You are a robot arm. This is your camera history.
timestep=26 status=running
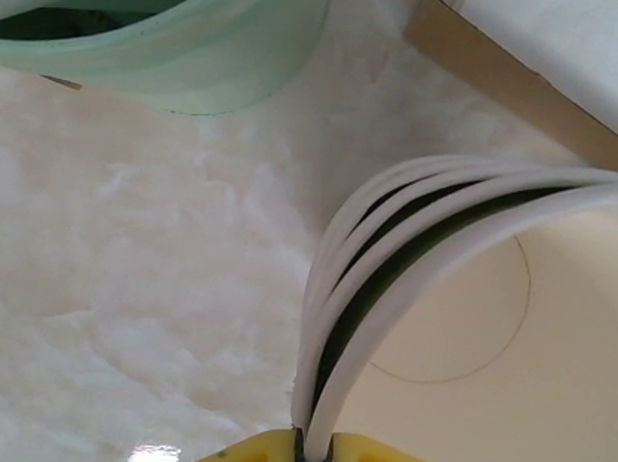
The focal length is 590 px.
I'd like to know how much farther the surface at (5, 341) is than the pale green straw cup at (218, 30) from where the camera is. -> Roughly 15.7cm.
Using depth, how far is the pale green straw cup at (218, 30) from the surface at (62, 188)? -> Roughly 17.5cm.
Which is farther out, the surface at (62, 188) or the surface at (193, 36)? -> The surface at (62, 188).
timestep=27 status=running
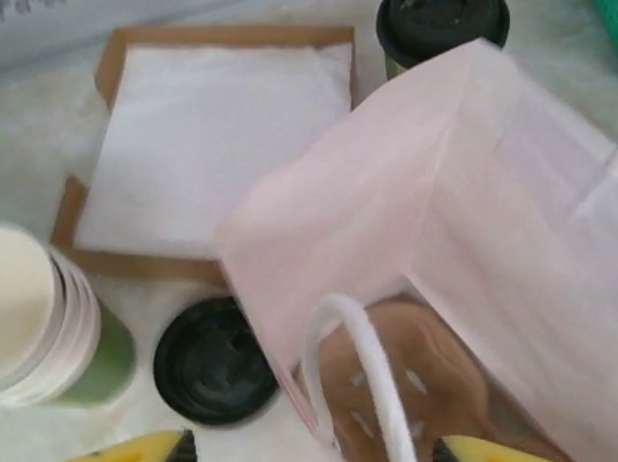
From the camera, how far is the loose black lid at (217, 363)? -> Roughly 41.0cm.
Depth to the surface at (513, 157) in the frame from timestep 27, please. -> Roughly 21.3cm.
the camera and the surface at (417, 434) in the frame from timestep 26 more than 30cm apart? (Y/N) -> N.
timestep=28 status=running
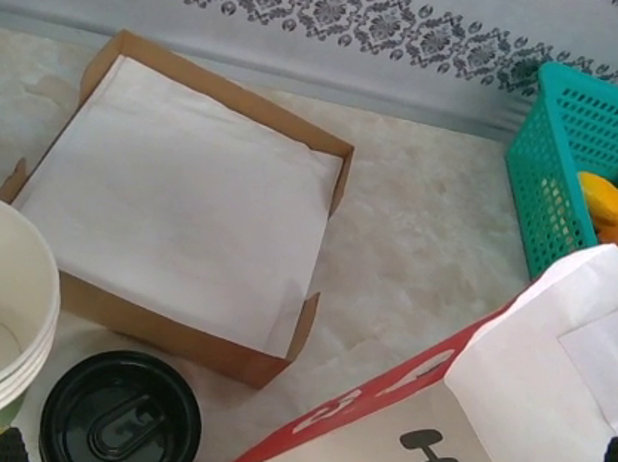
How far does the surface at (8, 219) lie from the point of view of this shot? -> Roughly 24.5cm.
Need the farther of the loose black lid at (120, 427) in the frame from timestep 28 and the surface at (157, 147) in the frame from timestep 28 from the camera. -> The surface at (157, 147) in the frame from timestep 28.
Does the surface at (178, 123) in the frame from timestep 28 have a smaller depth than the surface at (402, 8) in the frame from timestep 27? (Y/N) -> N.
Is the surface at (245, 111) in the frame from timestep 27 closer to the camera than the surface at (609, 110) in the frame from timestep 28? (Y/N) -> Y.
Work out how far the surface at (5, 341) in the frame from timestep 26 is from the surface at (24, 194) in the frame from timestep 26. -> Roughly 6.7cm.
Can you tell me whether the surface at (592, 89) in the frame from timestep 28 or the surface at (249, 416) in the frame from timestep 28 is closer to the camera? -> The surface at (249, 416) in the frame from timestep 28.
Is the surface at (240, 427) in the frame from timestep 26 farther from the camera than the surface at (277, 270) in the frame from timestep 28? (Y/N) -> N.
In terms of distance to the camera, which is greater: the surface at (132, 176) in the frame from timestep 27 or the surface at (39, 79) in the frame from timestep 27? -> The surface at (39, 79) in the frame from timestep 27.
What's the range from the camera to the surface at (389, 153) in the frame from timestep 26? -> Roughly 24.9cm.
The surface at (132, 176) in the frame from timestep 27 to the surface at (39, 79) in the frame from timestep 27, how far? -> Roughly 18.8cm.
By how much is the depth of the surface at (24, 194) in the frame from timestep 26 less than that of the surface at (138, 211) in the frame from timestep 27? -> 20.2cm.
